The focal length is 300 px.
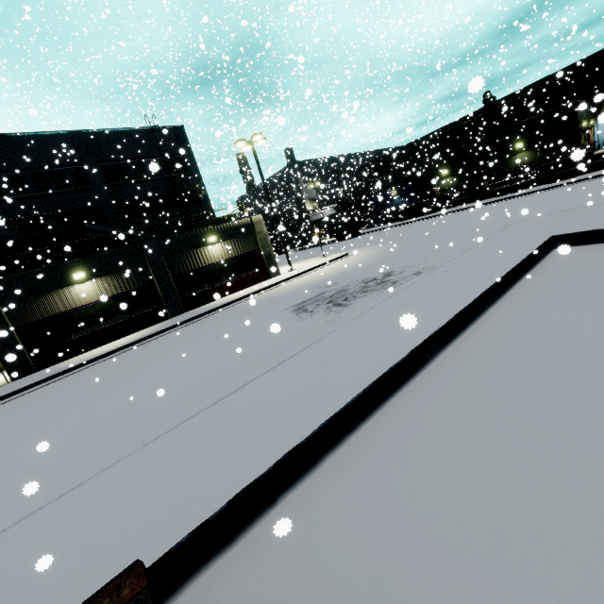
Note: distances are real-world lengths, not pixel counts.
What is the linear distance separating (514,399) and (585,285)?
486 cm

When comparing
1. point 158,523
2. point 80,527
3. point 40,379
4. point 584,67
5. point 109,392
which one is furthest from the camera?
point 584,67

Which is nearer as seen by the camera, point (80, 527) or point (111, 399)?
point (80, 527)

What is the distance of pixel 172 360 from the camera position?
1075 cm

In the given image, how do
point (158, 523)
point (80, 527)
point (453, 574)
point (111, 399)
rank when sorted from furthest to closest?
point (111, 399) > point (80, 527) > point (158, 523) > point (453, 574)

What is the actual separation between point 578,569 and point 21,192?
101 ft

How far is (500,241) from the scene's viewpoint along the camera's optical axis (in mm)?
11883

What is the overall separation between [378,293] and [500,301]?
399cm

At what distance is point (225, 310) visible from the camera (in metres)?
17.7

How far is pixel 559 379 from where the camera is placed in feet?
14.3

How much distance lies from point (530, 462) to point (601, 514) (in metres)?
0.67

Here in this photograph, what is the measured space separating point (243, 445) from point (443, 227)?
2357 centimetres

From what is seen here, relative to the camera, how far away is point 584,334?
5.23m

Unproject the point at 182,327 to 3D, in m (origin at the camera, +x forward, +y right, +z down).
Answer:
(16.30, -6.44, 1.40)

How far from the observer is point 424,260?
1414cm

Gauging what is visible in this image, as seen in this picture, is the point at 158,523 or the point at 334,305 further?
the point at 334,305

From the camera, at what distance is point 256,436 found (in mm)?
4473

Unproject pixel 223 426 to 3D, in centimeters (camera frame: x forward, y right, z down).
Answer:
(503, -131, 207)

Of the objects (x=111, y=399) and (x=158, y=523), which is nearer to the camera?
(x=158, y=523)

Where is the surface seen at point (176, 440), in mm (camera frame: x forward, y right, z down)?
(5059, -2095, 2316)

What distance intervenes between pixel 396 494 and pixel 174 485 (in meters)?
2.83

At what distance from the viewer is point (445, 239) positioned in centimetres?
1786

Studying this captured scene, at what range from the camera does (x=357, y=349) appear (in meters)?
6.32
